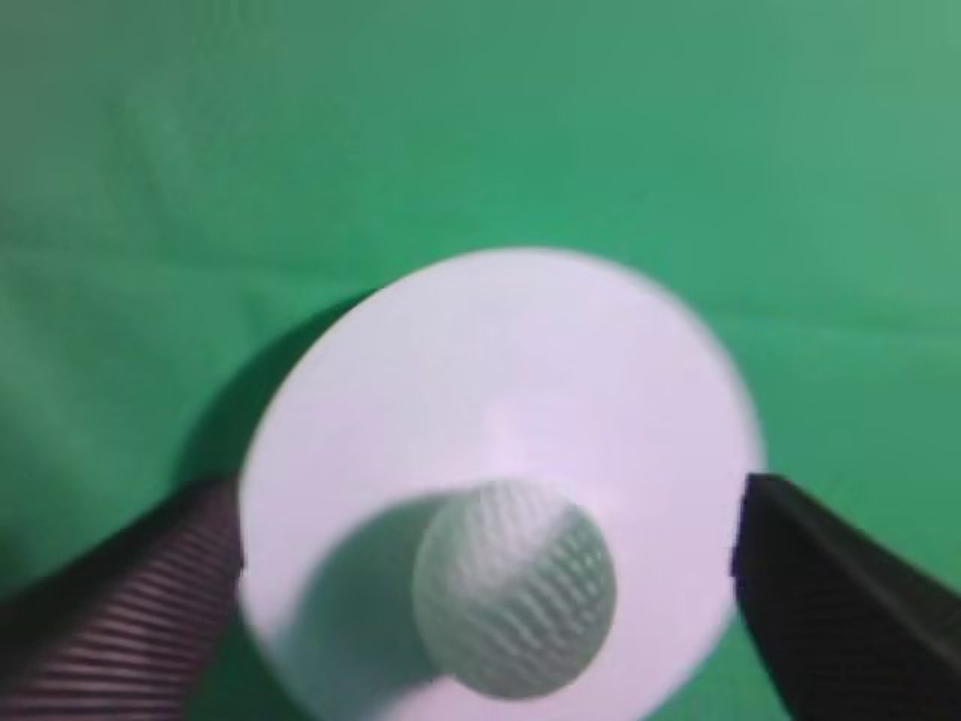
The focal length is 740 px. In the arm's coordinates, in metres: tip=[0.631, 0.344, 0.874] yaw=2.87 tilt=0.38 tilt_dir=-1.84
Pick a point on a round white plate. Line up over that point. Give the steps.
Round white plate: pixel (512, 361)
Where the gripper would land: (491, 470)
Error right in the picture ≈ 0.005 m
Error up in the picture ≈ 0.026 m
Picture right, in the arm's axes = (cos(yaw), sin(yaw)) = (cos(2.87), sin(2.87)) = (-0.963, 0.268)
Picture up, in the arm's axes = (-sin(yaw), cos(yaw)) = (-0.268, -0.963)
Move = error right × picture right + error up × picture up = 0.005 × (-0.963, 0.268) + 0.026 × (-0.268, -0.963) = (-0.012, -0.024) m
New position = tip + move = (0.631, 0.344) + (-0.012, -0.024) = (0.619, 0.320) m
Distance to move = √((-0.012)² + (-0.024)²) = 0.027 m
Lined up before the move (within 0.02 m)? 0.027 ≥ 0.02, so no
